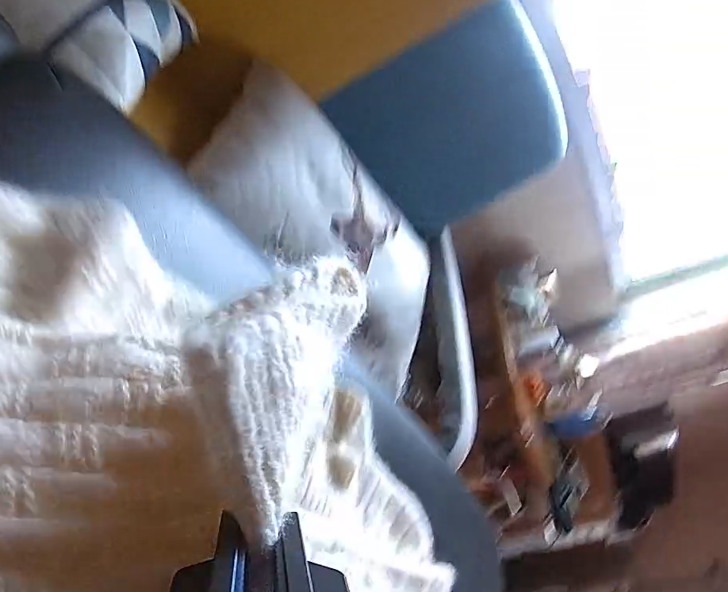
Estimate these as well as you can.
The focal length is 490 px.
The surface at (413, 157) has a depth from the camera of 89cm.
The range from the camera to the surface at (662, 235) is 147cm.
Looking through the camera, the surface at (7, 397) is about 12cm away.
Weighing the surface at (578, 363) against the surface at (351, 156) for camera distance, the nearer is the surface at (351, 156).
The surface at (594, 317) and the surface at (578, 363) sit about 31cm from each other.
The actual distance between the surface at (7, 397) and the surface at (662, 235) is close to 180cm.
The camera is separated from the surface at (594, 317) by 170cm.
